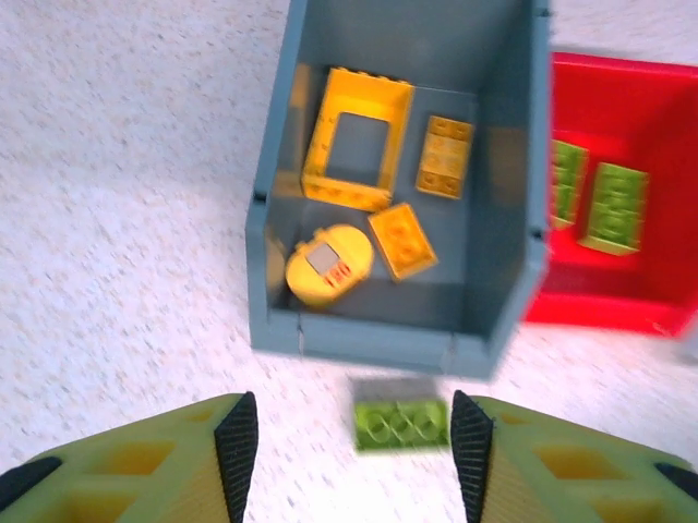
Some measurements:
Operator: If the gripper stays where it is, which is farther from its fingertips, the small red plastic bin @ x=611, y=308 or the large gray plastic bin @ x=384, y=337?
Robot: small red plastic bin
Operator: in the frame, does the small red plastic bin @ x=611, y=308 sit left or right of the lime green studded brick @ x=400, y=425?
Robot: right
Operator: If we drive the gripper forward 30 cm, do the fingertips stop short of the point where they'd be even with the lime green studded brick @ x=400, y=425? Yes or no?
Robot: no
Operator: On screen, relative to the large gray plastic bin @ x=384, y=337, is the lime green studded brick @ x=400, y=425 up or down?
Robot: down
